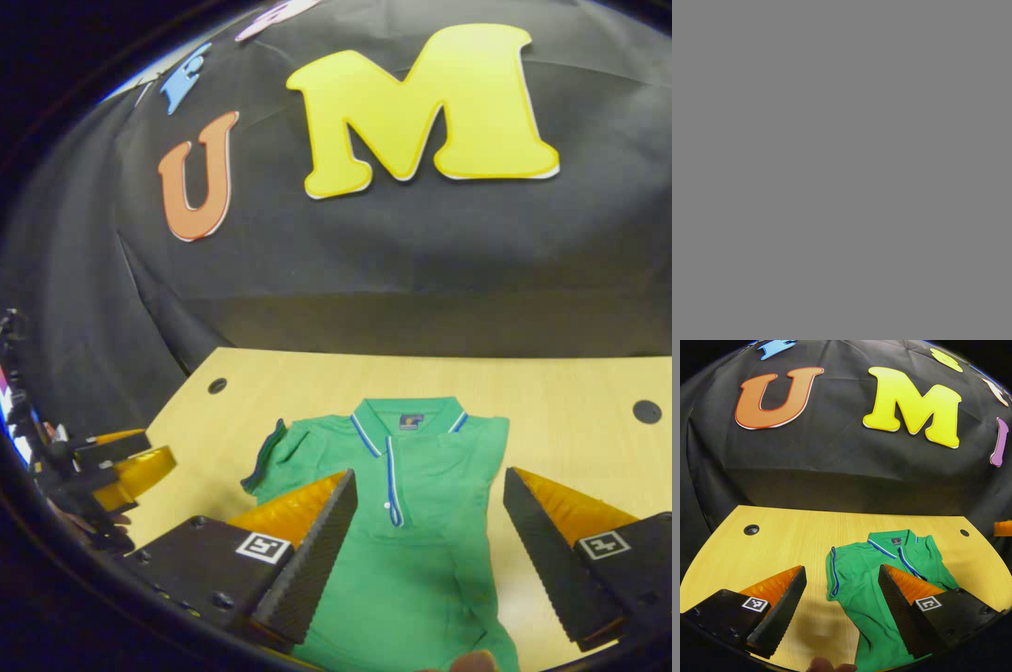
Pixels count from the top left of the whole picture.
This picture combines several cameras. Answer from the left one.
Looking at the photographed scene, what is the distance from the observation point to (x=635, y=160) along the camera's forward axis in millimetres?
146

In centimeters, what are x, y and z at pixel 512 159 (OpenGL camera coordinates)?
(18.0, 24.0, -24.4)

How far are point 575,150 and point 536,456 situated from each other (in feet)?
1.467

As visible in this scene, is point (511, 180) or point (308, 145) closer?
point (511, 180)

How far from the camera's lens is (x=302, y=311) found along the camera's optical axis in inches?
22.28

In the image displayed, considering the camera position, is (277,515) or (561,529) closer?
(561,529)

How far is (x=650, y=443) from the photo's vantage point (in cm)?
20.8

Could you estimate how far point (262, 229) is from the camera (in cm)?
48.1

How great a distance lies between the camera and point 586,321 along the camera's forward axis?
0.337 metres

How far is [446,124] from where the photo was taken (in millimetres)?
256

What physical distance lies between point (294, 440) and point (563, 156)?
0.576m

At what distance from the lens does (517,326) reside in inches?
15.99

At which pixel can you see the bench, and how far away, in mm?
(587, 400), 327 mm

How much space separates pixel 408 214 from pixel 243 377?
515mm

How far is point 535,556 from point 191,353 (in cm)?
98.3

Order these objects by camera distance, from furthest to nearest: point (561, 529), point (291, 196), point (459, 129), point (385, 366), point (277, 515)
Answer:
point (385, 366), point (291, 196), point (459, 129), point (277, 515), point (561, 529)

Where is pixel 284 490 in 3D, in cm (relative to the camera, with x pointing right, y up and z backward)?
(-9.1, -24.1, -36.9)

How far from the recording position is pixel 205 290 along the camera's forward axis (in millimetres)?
651

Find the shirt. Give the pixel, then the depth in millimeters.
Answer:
(401,523), 279 millimeters
